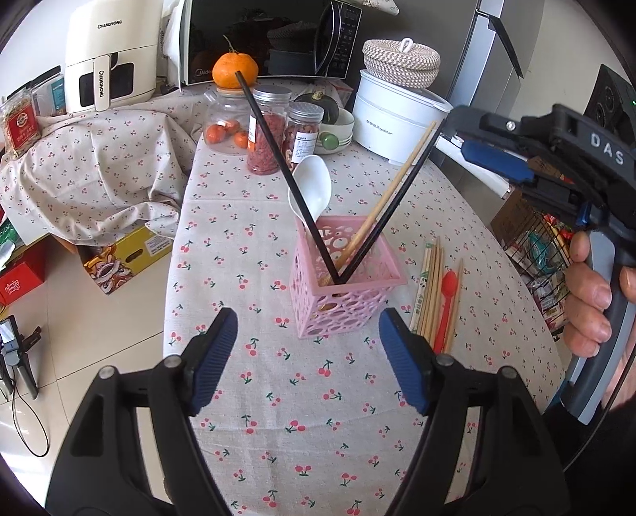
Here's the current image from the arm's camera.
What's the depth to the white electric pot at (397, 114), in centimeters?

41.9 cm

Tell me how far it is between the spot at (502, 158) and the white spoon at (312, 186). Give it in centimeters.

14.9 cm

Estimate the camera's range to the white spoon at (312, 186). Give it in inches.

7.4 in

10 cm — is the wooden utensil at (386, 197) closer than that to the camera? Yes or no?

No

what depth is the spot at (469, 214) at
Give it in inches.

17.9 in

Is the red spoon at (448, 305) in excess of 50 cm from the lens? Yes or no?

No

